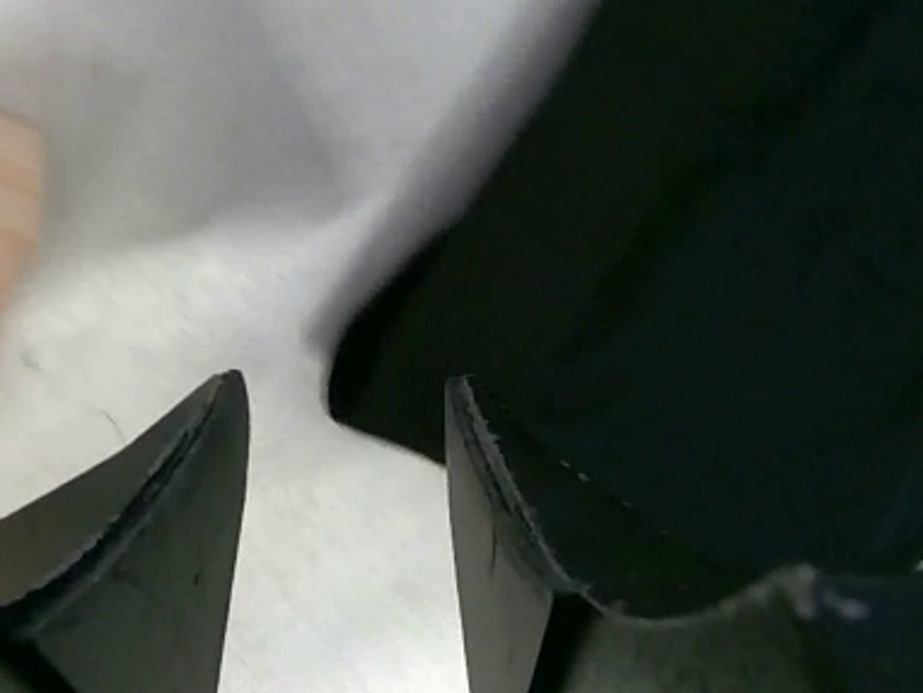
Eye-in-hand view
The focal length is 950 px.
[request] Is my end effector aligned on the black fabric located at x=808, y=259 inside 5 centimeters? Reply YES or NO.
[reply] NO
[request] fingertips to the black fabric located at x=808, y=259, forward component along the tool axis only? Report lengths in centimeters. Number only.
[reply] 6.6
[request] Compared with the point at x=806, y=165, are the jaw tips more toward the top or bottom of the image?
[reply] bottom
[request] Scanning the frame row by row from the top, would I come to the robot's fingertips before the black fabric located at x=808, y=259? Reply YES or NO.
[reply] NO
